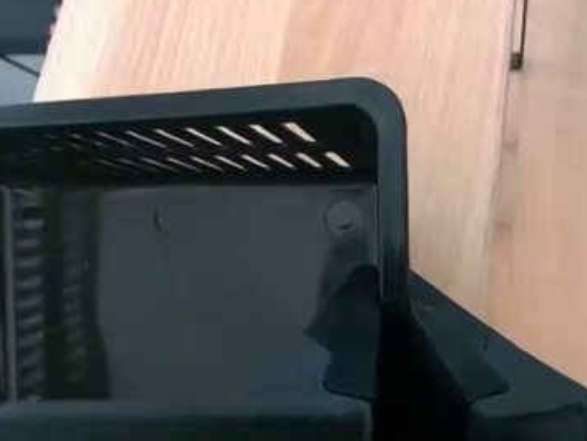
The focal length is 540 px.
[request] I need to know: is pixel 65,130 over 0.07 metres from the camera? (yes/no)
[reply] yes
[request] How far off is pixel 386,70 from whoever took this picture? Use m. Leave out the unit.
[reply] 0.187
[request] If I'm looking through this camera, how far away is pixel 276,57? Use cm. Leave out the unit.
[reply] 20.5
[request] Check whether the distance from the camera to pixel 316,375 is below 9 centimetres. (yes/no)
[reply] yes
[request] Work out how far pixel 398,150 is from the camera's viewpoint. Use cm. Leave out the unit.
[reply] 9.1
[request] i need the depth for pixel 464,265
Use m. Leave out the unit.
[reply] 0.161
